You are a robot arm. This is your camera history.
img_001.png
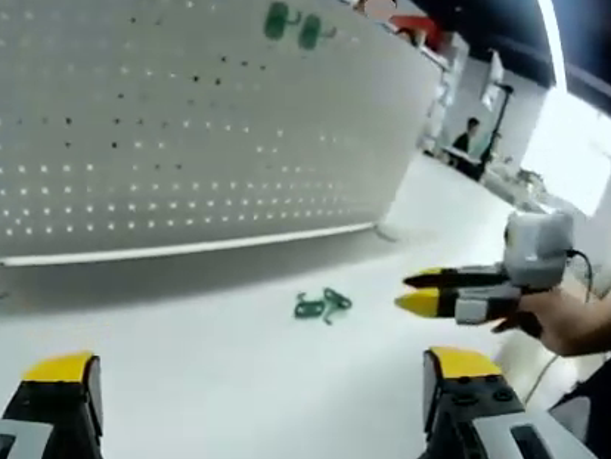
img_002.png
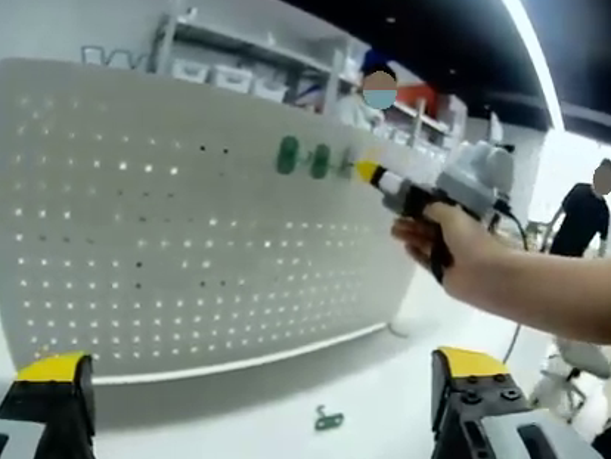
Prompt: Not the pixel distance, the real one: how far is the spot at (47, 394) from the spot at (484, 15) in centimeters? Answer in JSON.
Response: {"value_cm": 364.3}

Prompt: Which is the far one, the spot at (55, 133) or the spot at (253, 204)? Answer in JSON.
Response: {"value": "spot at (253, 204)"}

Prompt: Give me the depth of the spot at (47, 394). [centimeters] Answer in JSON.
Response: {"value_cm": 5.9}

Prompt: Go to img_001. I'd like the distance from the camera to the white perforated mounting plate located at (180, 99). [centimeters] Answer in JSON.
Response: {"value_cm": 28.7}

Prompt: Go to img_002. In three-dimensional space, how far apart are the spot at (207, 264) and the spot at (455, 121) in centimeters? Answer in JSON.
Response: {"value_cm": 524.7}

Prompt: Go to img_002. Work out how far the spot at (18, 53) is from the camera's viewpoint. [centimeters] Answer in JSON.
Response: {"value_cm": 137.3}

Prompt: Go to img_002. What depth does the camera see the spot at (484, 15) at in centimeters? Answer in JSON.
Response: {"value_cm": 223.8}

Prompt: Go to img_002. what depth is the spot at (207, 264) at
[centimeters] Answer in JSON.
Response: {"value_cm": 34.4}

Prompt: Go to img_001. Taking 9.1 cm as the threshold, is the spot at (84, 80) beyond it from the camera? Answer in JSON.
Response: {"value": true}

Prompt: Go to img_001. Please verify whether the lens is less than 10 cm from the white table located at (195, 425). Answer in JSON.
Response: {"value": false}

